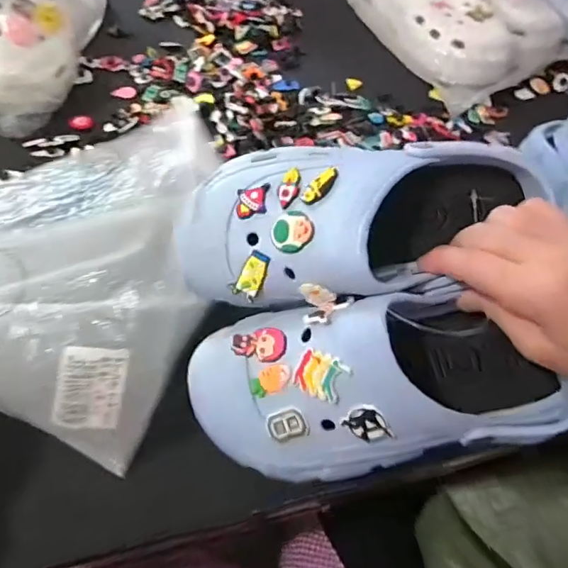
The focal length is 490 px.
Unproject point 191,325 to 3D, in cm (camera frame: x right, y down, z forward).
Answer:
(-6.9, 2.7, 36.9)

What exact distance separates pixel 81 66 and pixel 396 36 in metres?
0.46

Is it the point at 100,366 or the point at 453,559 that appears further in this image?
the point at 453,559

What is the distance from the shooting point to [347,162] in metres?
0.31

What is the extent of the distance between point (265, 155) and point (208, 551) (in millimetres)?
470

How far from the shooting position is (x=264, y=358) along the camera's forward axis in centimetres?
31.8

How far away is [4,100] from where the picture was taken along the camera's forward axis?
48.6cm

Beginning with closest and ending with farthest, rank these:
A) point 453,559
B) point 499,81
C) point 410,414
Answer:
point 410,414 → point 453,559 → point 499,81

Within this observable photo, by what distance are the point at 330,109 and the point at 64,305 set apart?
1.388 feet

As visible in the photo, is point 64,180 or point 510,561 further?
point 510,561

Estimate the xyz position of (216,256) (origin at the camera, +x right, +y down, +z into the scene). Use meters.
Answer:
(-0.045, -0.021, 0.325)

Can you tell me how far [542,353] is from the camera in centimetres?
28.8

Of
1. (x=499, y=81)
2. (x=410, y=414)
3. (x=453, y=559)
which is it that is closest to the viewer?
(x=410, y=414)

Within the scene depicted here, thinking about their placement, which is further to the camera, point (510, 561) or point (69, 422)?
point (510, 561)

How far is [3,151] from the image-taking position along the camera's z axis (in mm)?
515

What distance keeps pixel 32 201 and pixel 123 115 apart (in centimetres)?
30.8

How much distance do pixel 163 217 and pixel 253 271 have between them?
70 mm

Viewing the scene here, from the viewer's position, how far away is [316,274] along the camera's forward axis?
0.31 m

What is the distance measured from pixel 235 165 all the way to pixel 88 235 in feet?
0.36

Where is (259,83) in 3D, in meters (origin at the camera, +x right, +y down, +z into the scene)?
(-0.034, -0.274, 0.632)

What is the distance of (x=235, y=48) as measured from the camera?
664mm

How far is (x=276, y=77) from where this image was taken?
2.119ft

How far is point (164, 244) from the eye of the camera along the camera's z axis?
32.3 cm
